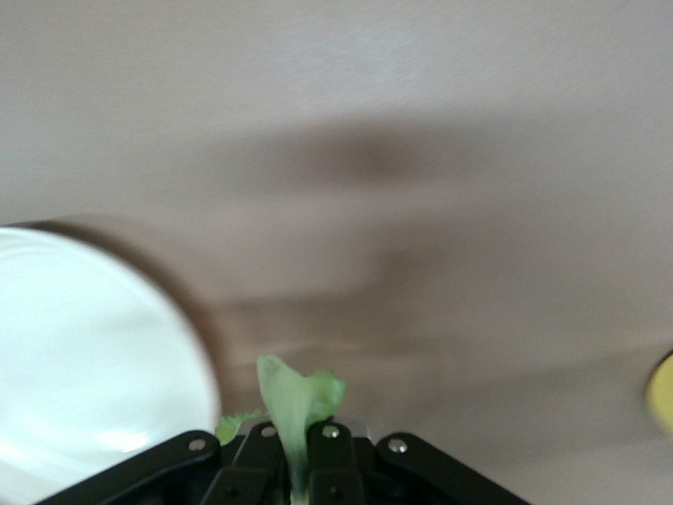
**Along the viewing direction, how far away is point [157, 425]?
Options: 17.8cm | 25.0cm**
25.0cm

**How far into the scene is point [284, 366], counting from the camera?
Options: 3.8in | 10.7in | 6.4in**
6.4in

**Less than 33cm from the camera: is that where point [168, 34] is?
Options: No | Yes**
Yes

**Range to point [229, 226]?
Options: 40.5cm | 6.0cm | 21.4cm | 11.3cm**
21.4cm

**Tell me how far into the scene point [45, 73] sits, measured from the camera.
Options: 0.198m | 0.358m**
0.198m

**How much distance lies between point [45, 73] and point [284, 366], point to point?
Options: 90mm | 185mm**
185mm

